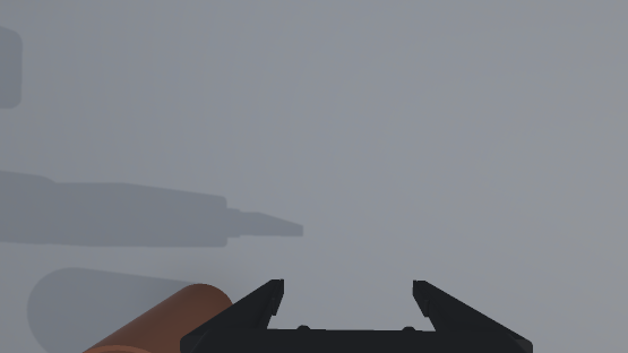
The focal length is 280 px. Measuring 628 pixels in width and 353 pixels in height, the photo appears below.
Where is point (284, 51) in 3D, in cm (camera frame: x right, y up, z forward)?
(-2.1, 9.3, 21.3)

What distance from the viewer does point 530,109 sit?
202 mm

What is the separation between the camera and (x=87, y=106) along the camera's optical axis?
9.05 inches

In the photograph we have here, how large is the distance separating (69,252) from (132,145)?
10.9cm

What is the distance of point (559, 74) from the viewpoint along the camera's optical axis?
197mm

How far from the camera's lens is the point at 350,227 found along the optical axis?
224 millimetres

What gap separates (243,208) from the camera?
9.02 inches

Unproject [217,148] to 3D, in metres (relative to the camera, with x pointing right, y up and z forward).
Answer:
(-0.074, 0.022, 0.225)

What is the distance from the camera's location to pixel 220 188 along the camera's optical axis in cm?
22.9

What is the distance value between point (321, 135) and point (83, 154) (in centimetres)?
19.1

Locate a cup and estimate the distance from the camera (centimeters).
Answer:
(145,339), 15.7 centimeters

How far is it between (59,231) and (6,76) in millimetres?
126

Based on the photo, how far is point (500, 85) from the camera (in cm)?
20.2

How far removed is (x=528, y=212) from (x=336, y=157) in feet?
0.524

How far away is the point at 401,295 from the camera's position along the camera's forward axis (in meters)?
0.227
